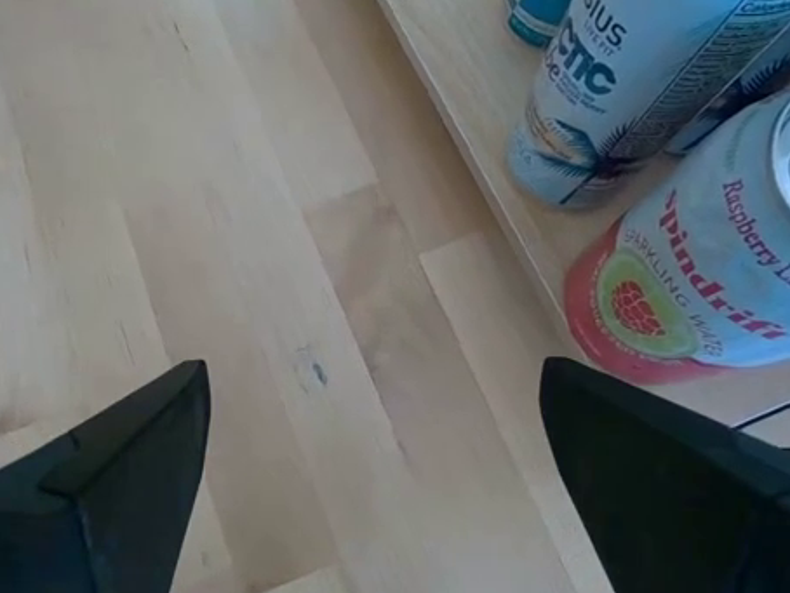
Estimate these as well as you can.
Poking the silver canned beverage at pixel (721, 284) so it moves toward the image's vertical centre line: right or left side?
Right.
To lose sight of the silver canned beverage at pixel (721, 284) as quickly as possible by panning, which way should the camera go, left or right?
Left.
